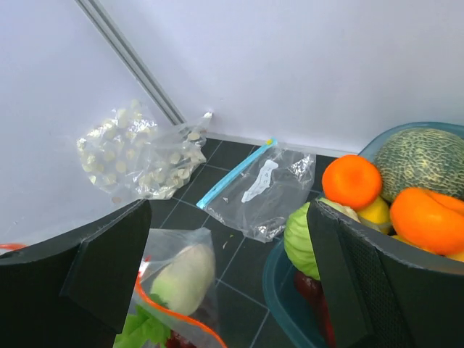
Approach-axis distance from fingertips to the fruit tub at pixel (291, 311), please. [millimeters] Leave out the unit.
11
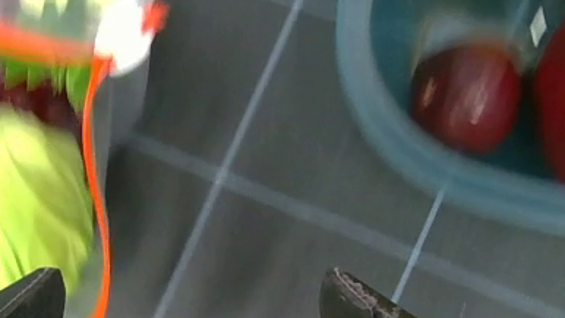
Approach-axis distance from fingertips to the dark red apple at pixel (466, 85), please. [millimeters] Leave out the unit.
117
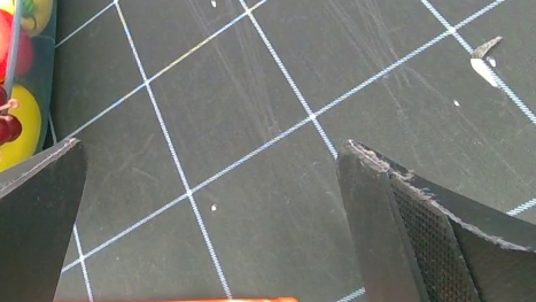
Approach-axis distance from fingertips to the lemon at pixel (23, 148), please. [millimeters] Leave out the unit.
125
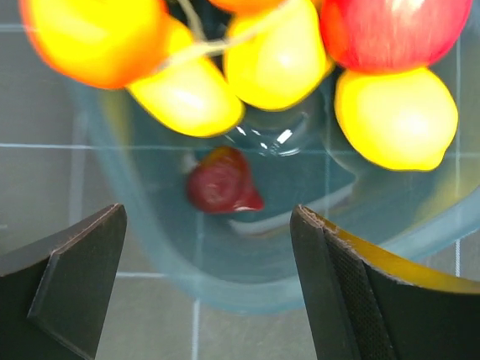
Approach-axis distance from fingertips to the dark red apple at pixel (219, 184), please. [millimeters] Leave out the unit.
58
